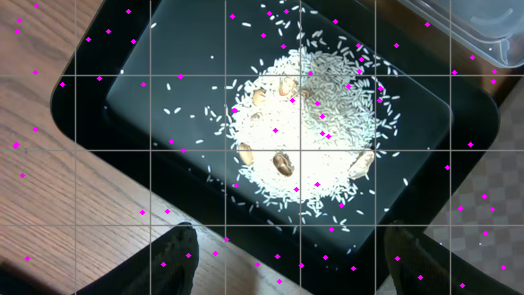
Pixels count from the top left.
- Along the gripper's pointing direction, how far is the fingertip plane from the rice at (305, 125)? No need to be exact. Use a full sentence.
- The forward distance from the fingertips along the gripper's axis to the rice at (305, 125) is 140 millimeters.
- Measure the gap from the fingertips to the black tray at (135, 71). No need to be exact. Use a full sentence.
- The gap between the jaw tips and the black tray at (135, 71) is about 204 millimeters.
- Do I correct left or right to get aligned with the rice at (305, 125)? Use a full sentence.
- In the photo, the rice at (305, 125) is found to the right of the gripper.
